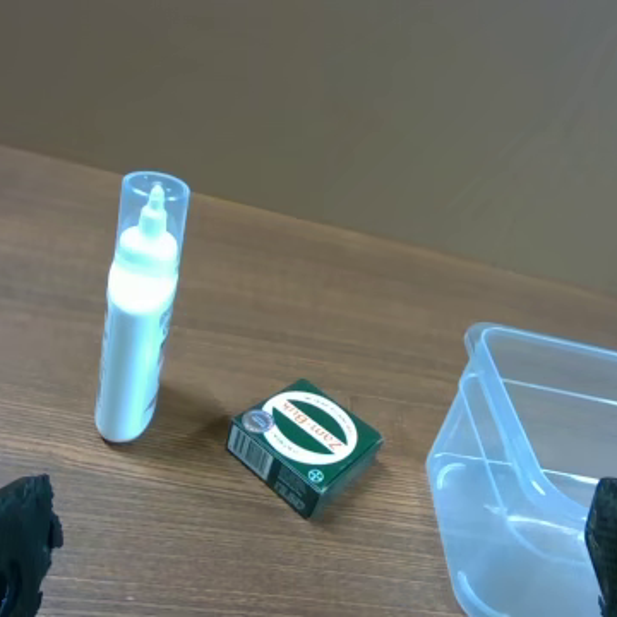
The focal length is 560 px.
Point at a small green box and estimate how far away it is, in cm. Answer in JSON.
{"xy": [302, 443], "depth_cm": 29.8}
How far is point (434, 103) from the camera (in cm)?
55.1
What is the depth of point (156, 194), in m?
0.243
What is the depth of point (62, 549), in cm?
24.1
